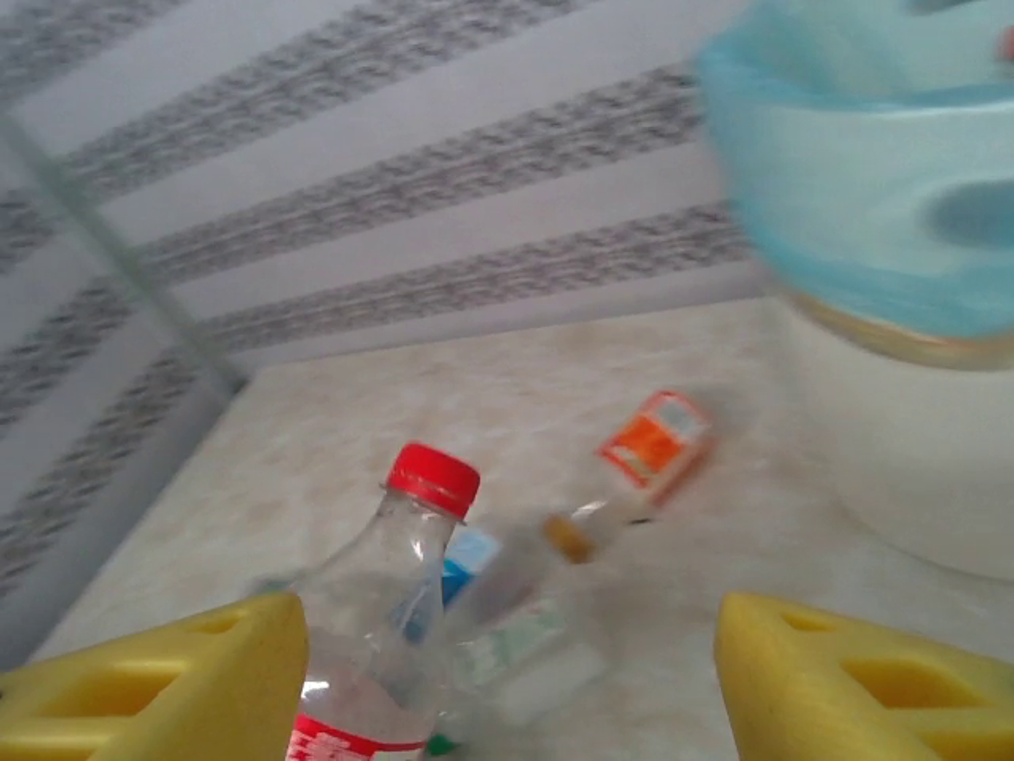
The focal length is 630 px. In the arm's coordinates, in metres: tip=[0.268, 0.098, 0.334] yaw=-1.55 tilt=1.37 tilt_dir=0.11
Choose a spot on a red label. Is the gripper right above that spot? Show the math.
Red label: pixel (328, 738)
Going straight down, the gripper lands: below the picture
Gap right in the picture ≈ -0.099 m
Gap up in the picture ≈ 0.033 m
Picture right, in the arm's axes = (cos(yaw), sin(yaw)) = (cos(-1.55), sin(-1.55)) = (0.021, -1.000)
Picture up, in the arm's axes = (-sin(yaw), cos(yaw)) = (1.000, 0.021)
Move = gap right × picture right + gap up × picture up = -0.099 × (0.021, -1.000) + 0.033 × (1.000, 0.021) = (0.031, 0.100) m
New position = tip + move = (0.268, 0.098) + (0.031, 0.100) = (0.299, 0.198) m
Distance to move = √(0.031² + 0.100²) = 0.105 m
Lined up (within 0.02 m)? 0.105 ≥ 0.02, so no
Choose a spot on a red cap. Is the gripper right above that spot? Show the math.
Red cap: pixel (428, 474)
Going straight down, the gripper lands: below the picture
Gap right in the picture ≈ -0.050 m
Gap up in the picture ≈ 0.094 m
Picture right, in the arm's axes = (cos(yaw), sin(yaw)) = (cos(-1.55), sin(-1.55)) = (0.021, -1.000)
Picture up, in the arm's axes = (-sin(yaw), cos(yaw)) = (1.000, 0.021)
Move = gap right × picture right + gap up × picture up = -0.050 × (0.021, -1.000) + 0.094 × (1.000, 0.021) = (0.093, 0.052) m
New position = tip + move = (0.268, 0.098) + (0.093, 0.052) = (0.361, 0.150) m
Distance to move = √(0.093² + 0.052²) = 0.107 m
Lined up (within 0.02 m)? 0.107 ≥ 0.02, so no
